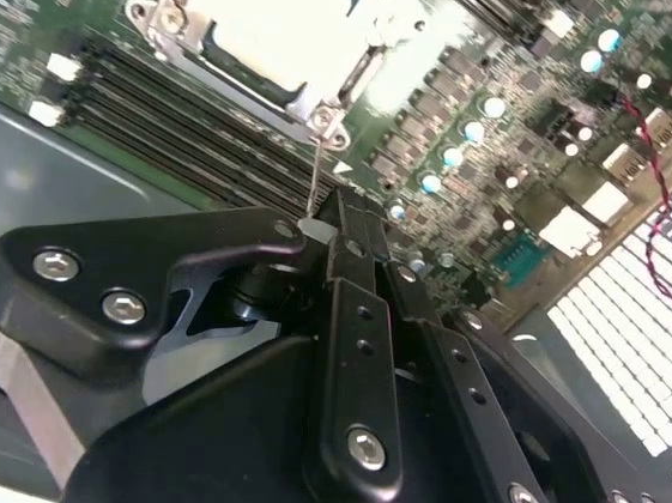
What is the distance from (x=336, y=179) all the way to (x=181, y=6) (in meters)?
0.094

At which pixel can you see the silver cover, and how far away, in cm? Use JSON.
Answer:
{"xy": [349, 84], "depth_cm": 19.2}

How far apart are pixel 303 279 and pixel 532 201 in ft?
0.499

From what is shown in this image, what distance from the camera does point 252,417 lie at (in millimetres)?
67

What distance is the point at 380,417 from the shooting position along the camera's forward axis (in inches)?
2.72

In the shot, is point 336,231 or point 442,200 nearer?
point 336,231

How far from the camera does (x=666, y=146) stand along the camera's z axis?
0.669 feet

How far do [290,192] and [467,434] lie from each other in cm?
15.9

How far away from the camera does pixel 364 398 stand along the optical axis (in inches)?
2.80

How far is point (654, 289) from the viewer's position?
182 millimetres

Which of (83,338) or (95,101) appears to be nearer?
(83,338)

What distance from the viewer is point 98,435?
0.061 metres

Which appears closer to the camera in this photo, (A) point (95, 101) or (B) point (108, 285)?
(B) point (108, 285)

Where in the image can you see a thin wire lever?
[315, 174]

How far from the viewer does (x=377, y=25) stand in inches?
7.14

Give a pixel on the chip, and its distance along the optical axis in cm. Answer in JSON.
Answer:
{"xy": [277, 17], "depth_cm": 17.5}

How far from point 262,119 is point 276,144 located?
0.041 ft

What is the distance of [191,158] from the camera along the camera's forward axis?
20.6 cm

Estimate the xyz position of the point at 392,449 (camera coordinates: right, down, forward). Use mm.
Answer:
(8, 27, 65)

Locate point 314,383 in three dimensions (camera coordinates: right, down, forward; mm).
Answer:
(-3, 21, 76)
